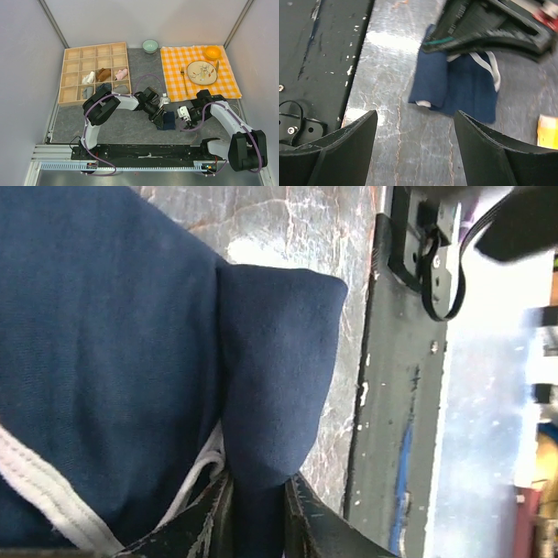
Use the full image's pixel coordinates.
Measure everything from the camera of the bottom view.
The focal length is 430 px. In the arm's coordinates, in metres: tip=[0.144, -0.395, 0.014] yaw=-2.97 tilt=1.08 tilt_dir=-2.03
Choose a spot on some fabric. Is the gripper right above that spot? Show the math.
Fabric: pixel (101, 352)
Where the gripper would land: (247, 472)
Error right in the picture ≈ -0.056 m
Error up in the picture ≈ 0.039 m
Picture right, in the arm's axes = (cos(yaw), sin(yaw)) = (cos(-2.97), sin(-2.97)) = (-0.985, -0.171)
Picture up, in the arm's axes = (-sin(yaw), cos(yaw)) = (0.171, -0.985)
Move = error right · picture right + error up · picture up = -0.056 · (-0.985, -0.171) + 0.039 · (0.171, -0.985) = (0.062, -0.029) m
Target = tip + move = (0.144, -0.395) + (0.062, -0.029) = (0.206, -0.424) m
Length of the move = √(0.062² + (-0.029)²) = 0.068 m
Lined up (within 0.02 m)? 0.068 ≥ 0.02, so no
